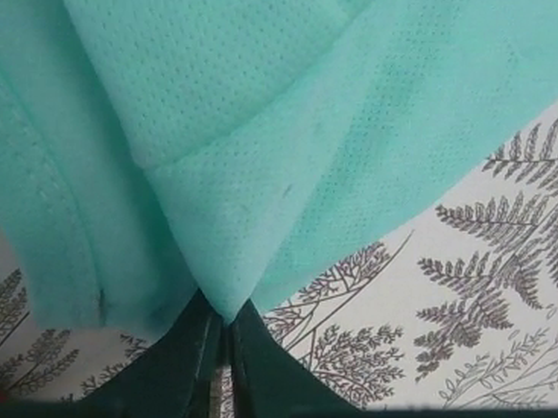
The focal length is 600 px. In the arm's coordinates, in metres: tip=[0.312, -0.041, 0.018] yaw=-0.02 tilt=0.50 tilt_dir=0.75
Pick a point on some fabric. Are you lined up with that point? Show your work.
Fabric: pixel (198, 72)
Going straight down, the gripper lands at: (216, 290)
Gap right in the picture ~ -0.008 m
Gap up in the picture ~ 0.062 m
Picture right, in the arm's axes = (cos(yaw), sin(yaw)) = (cos(-0.02), sin(-0.02)) = (1.000, -0.020)
Picture up, in the arm's axes = (-sin(yaw), cos(yaw)) = (0.020, 1.000)
Move = gap right * picture right + gap up * picture up = -0.008 * (1.000, -0.020) + 0.062 * (0.020, 1.000) = (-0.007, 0.062) m
New position = tip + move = (0.312, -0.041) + (-0.007, 0.062) = (0.305, 0.021) m
Length of the move = sqrt((-0.007)**2 + 0.062**2) = 0.062 m
Lined up (within 0.02 m)? 0.062 >= 0.02, so no
